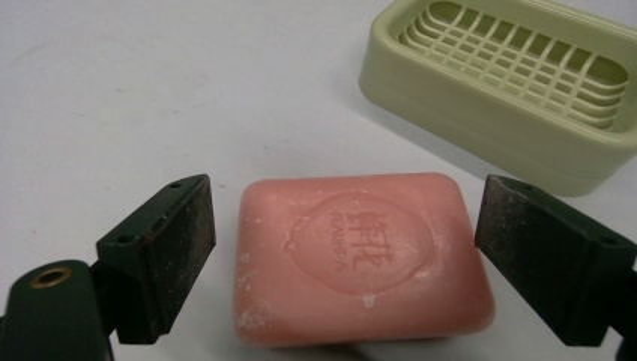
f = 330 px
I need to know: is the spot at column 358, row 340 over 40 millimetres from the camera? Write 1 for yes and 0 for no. 1
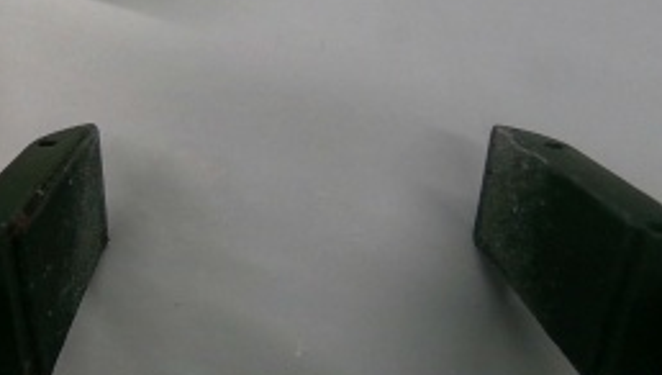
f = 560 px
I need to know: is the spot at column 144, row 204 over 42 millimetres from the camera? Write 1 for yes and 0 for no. 1
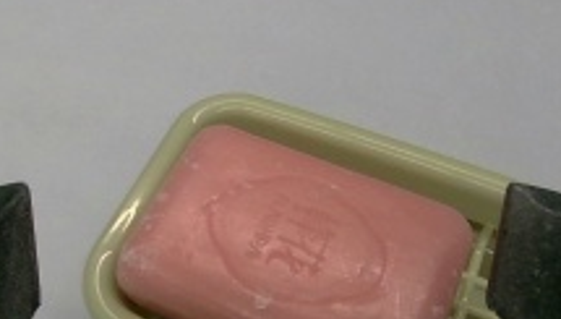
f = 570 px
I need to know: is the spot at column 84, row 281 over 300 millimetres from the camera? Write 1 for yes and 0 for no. 0
